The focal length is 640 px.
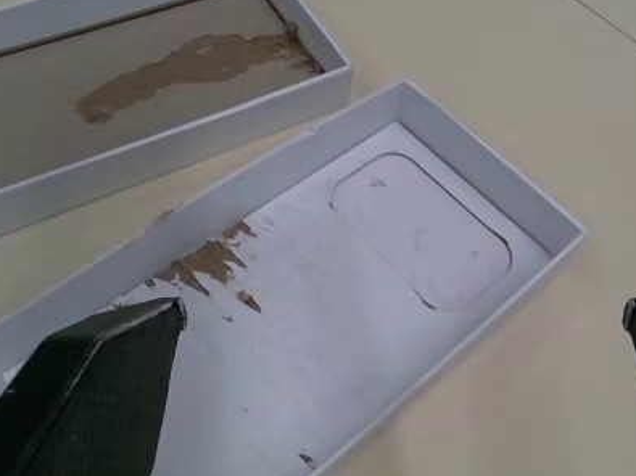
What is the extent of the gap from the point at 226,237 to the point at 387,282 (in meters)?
0.06

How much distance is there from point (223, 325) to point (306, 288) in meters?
0.03

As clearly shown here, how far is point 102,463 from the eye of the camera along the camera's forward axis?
7.1 cm

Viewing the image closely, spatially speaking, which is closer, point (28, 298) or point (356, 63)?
point (28, 298)

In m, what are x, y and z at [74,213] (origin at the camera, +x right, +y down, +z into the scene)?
(-0.093, -0.009, 0.252)

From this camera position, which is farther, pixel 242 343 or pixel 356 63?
pixel 356 63

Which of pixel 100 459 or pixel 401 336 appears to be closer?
pixel 100 459

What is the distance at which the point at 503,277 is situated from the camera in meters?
0.24

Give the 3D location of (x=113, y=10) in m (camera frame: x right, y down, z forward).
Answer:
(-0.093, -0.104, 0.307)

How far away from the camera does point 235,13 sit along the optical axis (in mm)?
317

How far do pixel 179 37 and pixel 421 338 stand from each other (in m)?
0.18

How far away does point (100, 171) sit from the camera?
0.24 meters

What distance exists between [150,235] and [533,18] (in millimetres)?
242

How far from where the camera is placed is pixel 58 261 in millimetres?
239

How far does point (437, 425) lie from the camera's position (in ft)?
0.68

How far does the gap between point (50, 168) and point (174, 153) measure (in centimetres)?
4.9

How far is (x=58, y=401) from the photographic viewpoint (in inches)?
2.54

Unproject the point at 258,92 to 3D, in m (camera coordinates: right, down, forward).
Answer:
(-0.026, -0.064, 0.289)

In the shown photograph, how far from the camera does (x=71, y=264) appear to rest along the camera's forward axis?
23.8cm

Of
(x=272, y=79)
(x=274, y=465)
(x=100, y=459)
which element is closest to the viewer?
(x=100, y=459)

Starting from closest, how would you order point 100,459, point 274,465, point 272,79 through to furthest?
point 100,459, point 274,465, point 272,79

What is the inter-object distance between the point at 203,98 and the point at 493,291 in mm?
149

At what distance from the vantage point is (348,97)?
11.26 inches
